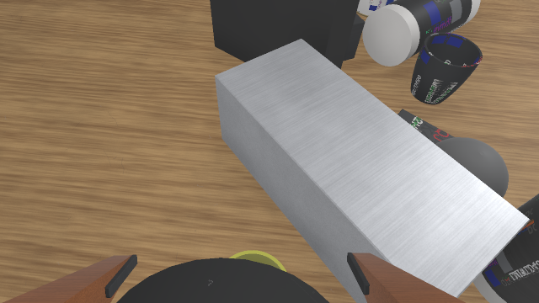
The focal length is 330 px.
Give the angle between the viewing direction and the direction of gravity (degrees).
36 deg
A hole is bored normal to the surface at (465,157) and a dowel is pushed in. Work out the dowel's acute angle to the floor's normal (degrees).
23 deg
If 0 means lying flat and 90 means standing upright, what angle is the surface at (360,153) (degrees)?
0 deg
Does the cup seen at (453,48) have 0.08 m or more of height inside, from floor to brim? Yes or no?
No
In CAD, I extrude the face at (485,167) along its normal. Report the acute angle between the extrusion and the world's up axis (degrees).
21 deg
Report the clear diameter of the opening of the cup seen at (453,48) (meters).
0.05 m
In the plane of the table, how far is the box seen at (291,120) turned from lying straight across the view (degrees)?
54 deg
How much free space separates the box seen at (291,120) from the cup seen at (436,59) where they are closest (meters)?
0.11 m
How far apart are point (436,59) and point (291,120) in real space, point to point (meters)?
0.19 m
